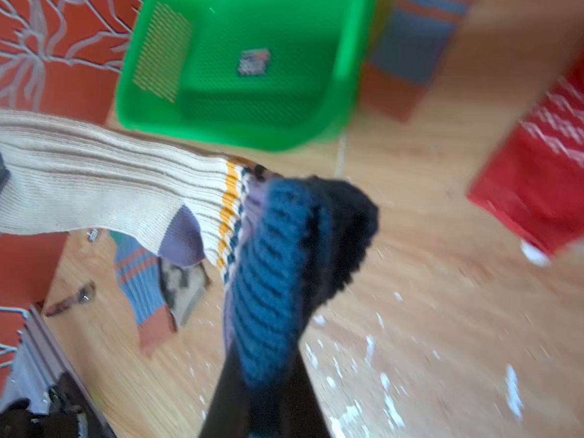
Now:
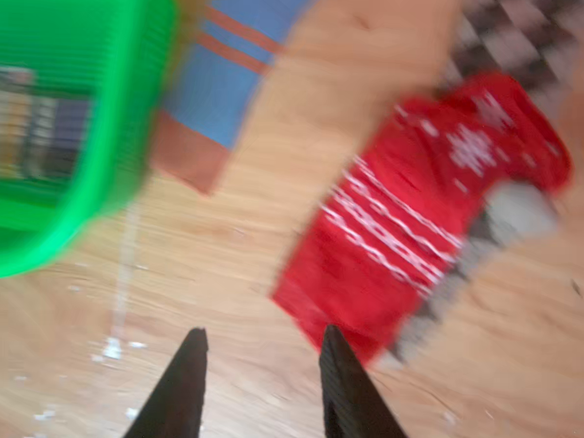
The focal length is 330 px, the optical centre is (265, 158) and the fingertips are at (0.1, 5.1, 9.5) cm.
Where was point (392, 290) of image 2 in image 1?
out of view
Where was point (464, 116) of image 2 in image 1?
out of view
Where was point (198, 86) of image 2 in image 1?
[399, 41]
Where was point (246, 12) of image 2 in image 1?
out of view
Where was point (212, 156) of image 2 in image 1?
[411, 92]
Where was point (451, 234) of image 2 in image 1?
out of view
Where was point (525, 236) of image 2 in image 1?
out of view
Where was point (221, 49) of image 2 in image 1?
[420, 10]
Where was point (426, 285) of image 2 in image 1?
out of view
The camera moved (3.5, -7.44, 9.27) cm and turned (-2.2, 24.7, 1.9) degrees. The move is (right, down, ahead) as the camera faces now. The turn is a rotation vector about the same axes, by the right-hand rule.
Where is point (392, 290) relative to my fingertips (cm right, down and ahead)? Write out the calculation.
In image 1: out of view, so can't triangulate
Depth ≈ 20.5 cm
Right of the camera ≈ 8.0 cm
Down from the camera ≈ 7.7 cm
Offset = (right, down, depth) - fingertips = (8.0, 7.7, 20.5) - (0.1, 5.1, 9.5) = (7.9, 2.6, 11.0) cm
Would closing now pinch that exact spot? no
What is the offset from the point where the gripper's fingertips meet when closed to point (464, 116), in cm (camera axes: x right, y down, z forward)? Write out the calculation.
In image 1: out of view, so can't triangulate
Depth ≈ 19.7 cm
Right of the camera ≈ 12.0 cm
Down from the camera ≈ -2.4 cm
Offset = (right, down, depth) - fingertips = (12.0, -2.4, 19.7) - (0.1, 5.1, 9.5) = (11.9, -7.5, 10.2) cm
Would closing now pinch that exact spot? no
